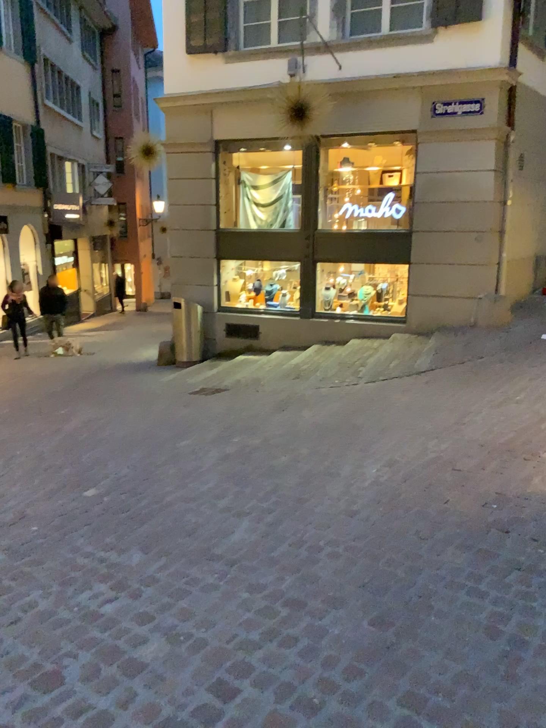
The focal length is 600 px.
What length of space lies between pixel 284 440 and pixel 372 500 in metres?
1.36

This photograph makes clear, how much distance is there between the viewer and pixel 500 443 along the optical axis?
13.9 feet

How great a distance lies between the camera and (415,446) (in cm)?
430

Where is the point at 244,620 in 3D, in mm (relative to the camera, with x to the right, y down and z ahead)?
(-105, 1012, 2311)

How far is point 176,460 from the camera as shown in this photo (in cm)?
432

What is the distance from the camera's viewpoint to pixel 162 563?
2795 millimetres

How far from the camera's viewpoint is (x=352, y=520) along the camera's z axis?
124 inches

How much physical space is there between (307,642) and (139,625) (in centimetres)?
65

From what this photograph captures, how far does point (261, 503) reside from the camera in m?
3.44

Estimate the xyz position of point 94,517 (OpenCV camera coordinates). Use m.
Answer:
(-0.99, 0.90, 3.36)

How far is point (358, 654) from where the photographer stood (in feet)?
6.87

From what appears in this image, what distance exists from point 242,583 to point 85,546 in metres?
0.90

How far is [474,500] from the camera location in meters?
3.33

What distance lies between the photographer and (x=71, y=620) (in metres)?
2.35

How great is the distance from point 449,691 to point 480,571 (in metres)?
0.80

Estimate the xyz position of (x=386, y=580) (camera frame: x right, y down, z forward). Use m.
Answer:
(0.49, 0.95, 2.57)

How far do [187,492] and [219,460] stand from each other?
598mm
